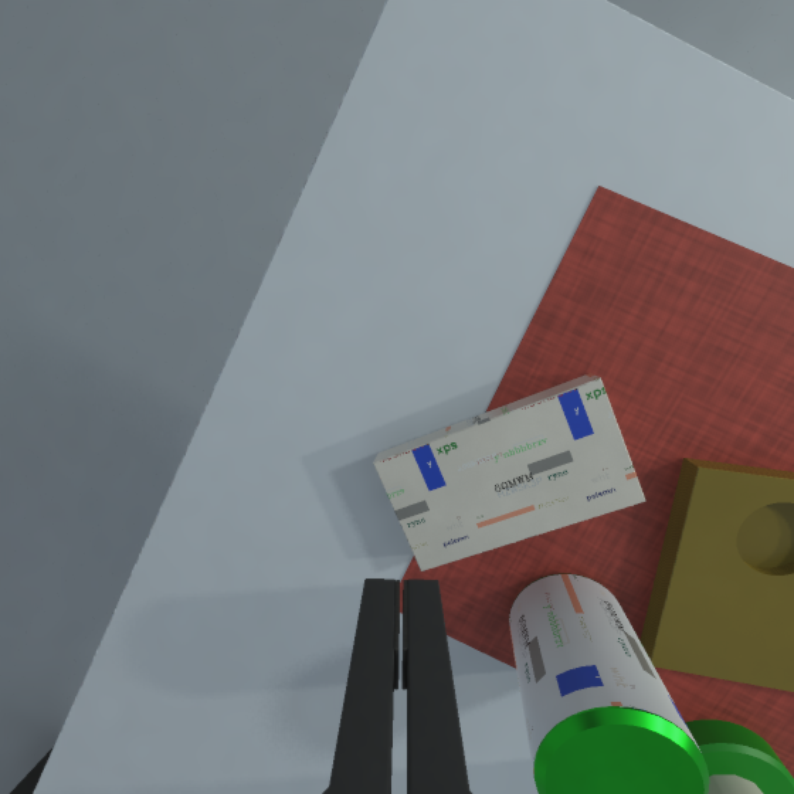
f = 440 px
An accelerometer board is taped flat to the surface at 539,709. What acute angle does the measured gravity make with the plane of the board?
0°.
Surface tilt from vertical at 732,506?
90°.
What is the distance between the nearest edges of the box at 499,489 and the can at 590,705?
3.8 cm.
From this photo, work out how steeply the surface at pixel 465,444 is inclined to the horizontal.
0°.
